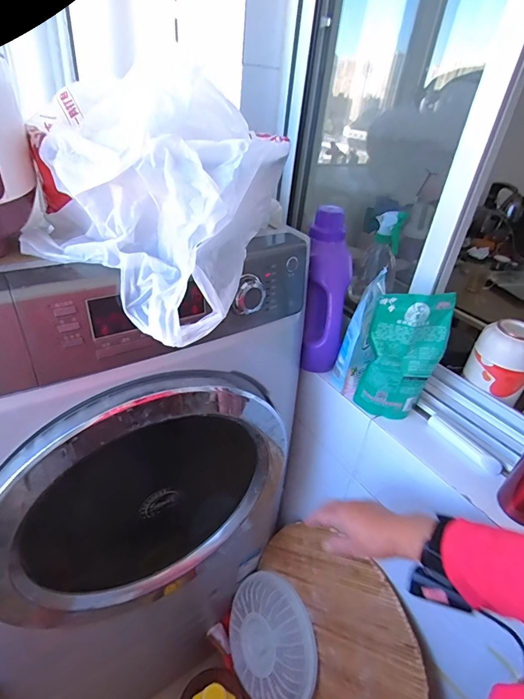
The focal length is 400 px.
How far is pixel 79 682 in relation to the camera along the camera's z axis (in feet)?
3.189

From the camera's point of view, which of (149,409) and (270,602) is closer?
(149,409)

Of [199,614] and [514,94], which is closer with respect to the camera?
[514,94]

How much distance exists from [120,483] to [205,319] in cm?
84.7

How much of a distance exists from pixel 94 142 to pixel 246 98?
50.0cm

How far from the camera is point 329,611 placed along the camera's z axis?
781 mm

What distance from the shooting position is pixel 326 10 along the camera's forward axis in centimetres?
65.2

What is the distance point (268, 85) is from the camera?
2.417 ft

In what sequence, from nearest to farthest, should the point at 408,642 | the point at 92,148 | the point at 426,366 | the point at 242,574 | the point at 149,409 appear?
the point at 92,148 → the point at 149,409 → the point at 426,366 → the point at 408,642 → the point at 242,574

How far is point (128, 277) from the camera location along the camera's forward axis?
1.392ft

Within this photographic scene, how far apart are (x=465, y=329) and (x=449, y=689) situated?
1.011 meters

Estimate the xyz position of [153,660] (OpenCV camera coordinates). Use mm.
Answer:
(-283, 810, 1030)

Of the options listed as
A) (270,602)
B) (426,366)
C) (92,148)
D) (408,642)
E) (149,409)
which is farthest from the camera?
(270,602)

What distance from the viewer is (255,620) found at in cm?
86.7

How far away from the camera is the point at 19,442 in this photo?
1.464 ft

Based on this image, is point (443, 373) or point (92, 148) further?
point (443, 373)

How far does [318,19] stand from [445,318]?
1.763ft

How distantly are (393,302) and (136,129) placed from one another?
1.224ft

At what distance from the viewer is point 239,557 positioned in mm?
1022

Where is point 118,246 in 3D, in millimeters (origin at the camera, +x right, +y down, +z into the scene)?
(-153, -110, 421)

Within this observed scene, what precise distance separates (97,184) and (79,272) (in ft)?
0.312

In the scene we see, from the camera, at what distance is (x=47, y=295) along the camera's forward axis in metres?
0.390

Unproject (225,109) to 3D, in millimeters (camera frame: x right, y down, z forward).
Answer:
(-45, -300, 495)
